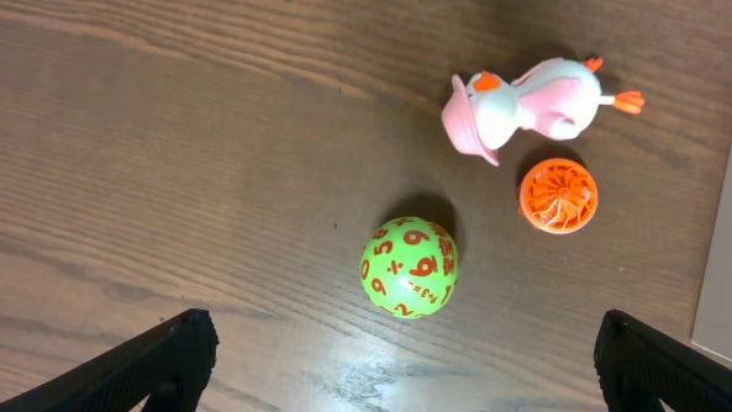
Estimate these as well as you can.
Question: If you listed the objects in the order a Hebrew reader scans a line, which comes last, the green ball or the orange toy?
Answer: the green ball

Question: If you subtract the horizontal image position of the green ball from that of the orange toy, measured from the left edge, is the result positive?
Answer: yes

